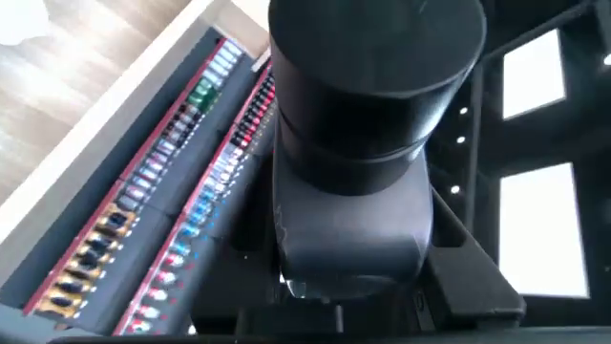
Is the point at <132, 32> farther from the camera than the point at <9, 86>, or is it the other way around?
point at <132, 32>
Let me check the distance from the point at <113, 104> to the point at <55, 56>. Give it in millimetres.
177
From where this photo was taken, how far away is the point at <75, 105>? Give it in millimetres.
493
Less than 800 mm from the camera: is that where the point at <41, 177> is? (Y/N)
Y
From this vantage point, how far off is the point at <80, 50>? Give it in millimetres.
523
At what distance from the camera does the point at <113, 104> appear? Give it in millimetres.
432
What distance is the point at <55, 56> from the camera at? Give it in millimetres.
499
